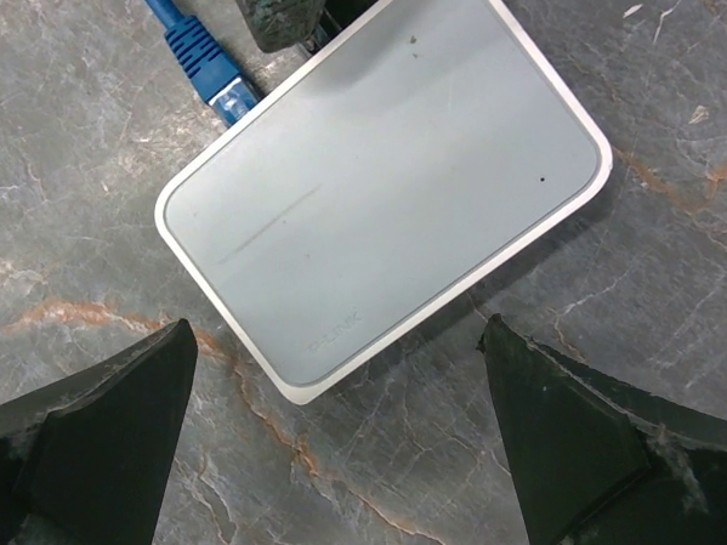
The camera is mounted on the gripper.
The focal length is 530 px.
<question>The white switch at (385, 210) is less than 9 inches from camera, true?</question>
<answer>yep</answer>
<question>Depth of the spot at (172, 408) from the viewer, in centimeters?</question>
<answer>The spot at (172, 408) sits about 12.8 centimeters away.</answer>
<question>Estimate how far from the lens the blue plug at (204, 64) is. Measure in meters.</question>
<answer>It's about 0.140 meters away.</answer>
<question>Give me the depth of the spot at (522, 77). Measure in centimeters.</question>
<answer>Roughly 12.6 centimeters.</answer>
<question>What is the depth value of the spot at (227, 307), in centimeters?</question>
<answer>13.9 centimeters.</answer>
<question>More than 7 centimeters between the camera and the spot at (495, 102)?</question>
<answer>yep</answer>
